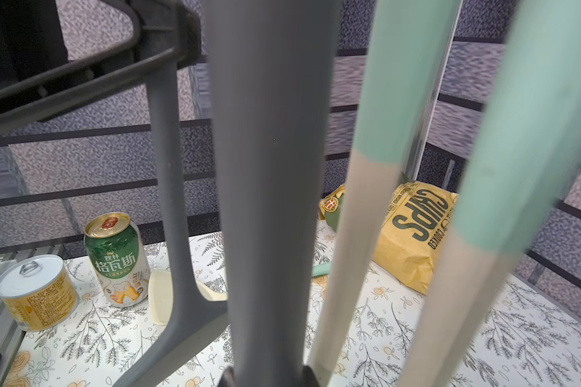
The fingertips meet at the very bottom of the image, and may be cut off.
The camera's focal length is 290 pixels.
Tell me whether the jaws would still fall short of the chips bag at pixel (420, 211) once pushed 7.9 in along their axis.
yes
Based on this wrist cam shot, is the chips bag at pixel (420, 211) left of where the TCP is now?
no
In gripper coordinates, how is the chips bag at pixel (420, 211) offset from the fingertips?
right: 9.4 in, down: 4.2 in and forward: 13.6 in
